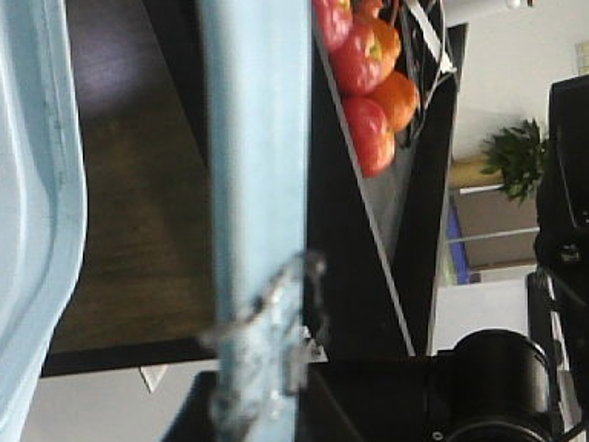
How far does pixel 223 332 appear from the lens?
8.4 centimetres

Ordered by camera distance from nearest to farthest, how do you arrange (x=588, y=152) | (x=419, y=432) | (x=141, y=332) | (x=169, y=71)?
1. (x=588, y=152)
2. (x=419, y=432)
3. (x=169, y=71)
4. (x=141, y=332)

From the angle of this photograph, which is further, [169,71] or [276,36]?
[169,71]

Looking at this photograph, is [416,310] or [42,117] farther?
[416,310]

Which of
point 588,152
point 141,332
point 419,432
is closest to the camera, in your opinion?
point 588,152

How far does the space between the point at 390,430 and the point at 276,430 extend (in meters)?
0.36

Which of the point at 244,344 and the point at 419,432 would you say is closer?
the point at 244,344

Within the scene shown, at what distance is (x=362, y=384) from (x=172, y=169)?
1.699ft

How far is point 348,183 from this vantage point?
82.0cm

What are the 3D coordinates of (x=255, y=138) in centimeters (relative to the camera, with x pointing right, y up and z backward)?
(-0.4, 0.9, -8.2)

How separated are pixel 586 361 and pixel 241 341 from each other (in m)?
0.34

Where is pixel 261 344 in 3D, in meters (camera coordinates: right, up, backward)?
(-0.004, -0.014, -0.087)

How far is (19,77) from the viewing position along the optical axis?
0.28 m

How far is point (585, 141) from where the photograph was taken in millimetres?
361

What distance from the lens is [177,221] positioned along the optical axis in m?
0.94

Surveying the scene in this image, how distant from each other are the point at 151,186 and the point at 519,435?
0.61 meters

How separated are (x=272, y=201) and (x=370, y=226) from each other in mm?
754

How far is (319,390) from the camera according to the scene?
0.11 m

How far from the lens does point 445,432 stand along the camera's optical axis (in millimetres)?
424

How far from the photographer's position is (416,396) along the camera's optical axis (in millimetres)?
438

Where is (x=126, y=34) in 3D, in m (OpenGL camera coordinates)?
(-0.183, 0.202, -0.817)

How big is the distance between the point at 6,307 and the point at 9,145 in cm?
6.1

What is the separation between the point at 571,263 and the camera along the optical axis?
14.65 inches
